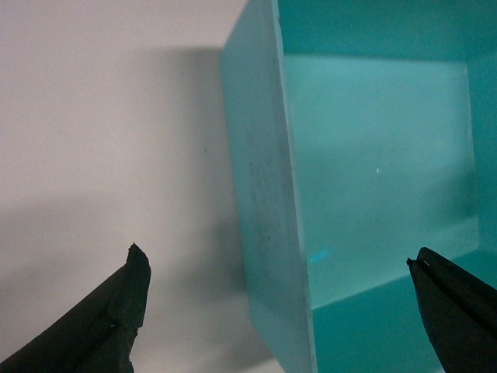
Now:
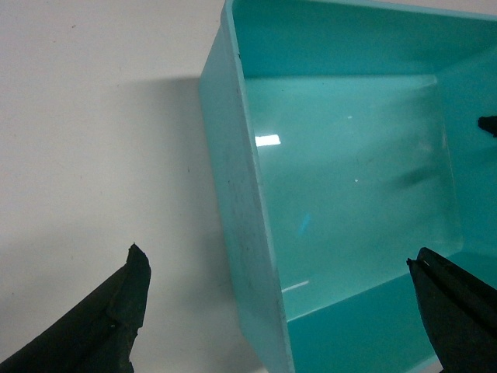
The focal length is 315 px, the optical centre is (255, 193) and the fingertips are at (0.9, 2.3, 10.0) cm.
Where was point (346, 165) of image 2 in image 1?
[370, 153]
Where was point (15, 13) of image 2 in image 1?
out of view
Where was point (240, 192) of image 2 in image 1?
[264, 176]
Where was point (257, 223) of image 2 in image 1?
[285, 210]
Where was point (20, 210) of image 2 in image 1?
[23, 183]
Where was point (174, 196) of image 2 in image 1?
[189, 177]
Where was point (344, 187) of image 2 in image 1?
[366, 177]
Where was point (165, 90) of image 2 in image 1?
[184, 61]
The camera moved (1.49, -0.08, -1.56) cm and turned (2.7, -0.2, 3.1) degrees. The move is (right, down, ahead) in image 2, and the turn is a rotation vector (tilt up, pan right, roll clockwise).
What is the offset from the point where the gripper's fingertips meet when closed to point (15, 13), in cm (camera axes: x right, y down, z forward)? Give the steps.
Same point in image 1: out of view, so can't triangulate
Depth ≈ 20.3 cm
Right of the camera = (x − centre x) × depth ÷ focal length = (15 − 255) × 20.3 ÷ 315 = -15.5 cm
Down from the camera = (y − centre y) × depth ÷ focal length = (13 − 193) × 20.3 ÷ 315 = -11.6 cm
Offset = (right, down, depth) − fingertips = (-15.5, -11.6, 20.3) − (0.9, 2.3, 10.0) = (-16.4, -13.9, 10.3) cm
Between the fingers? no
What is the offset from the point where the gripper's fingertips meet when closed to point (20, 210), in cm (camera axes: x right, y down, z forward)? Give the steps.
Same point in image 1: (23, 183)
Lens distortion: small
Without the rotation = (23, 183) rotated by (-2.7, 0.2, -3.1) degrees = (25, 210)
Parallax in x = 25 − 20 = 5 px, too small to triangulate
Depth ≈ 19.6 cm
Right of the camera ≈ -14.8 cm
Down from the camera ≈ 1.1 cm
Offset = (right, down, depth) − fingertips = (-14.8, 1.1, 19.6) − (0.9, 2.3, 10.0) = (-15.7, -1.2, 9.6) cm
Between the fingers? no
